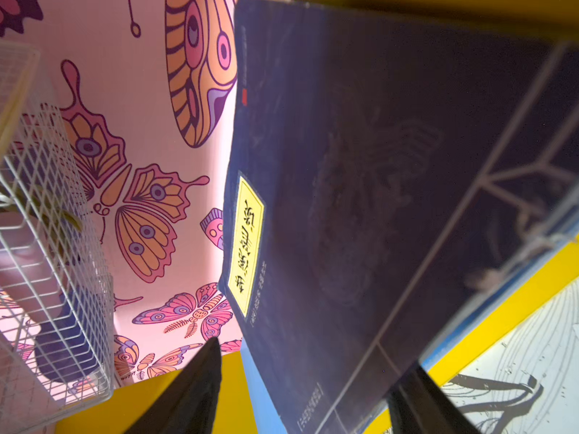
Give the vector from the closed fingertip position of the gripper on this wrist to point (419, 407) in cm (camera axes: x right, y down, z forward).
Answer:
(3.2, 0.1, -2.9)

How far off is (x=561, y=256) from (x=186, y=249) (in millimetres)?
441

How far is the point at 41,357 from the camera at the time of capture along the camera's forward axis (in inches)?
7.40

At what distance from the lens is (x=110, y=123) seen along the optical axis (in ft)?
0.87

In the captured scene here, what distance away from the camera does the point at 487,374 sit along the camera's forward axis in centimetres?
21.3

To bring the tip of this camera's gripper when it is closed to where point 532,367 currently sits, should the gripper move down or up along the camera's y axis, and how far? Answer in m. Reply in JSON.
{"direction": "down", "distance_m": 0.062}

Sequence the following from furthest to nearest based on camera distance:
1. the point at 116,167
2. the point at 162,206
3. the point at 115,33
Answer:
the point at 162,206
the point at 116,167
the point at 115,33

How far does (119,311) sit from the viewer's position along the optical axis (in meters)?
0.46

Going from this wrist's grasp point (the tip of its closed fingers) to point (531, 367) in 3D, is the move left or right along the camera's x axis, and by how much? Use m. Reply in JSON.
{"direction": "right", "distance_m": 0.185}

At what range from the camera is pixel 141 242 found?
14.95 inches

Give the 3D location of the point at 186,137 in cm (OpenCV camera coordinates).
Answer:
(-12.3, -8.9, 29.9)

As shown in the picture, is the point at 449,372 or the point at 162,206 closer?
the point at 449,372

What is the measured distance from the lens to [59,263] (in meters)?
0.16

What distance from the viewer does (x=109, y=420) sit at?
366 millimetres

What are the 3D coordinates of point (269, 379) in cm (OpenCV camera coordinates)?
(-1.5, 11.4, 18.7)

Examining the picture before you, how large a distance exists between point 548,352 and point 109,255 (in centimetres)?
50.1

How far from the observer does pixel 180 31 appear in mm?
233

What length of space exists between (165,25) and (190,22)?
2.2 centimetres

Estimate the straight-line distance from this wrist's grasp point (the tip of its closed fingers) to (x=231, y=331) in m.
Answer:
0.63

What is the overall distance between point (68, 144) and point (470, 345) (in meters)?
0.42

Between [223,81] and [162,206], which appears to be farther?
[162,206]

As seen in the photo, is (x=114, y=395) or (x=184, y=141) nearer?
(x=184, y=141)

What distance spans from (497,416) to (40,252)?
0.35 m

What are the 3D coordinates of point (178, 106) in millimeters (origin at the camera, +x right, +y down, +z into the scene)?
(-122, -115, 274)

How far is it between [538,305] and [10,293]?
34.0 centimetres

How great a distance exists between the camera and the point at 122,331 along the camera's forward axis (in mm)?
503

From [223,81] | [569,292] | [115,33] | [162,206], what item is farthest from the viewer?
[162,206]
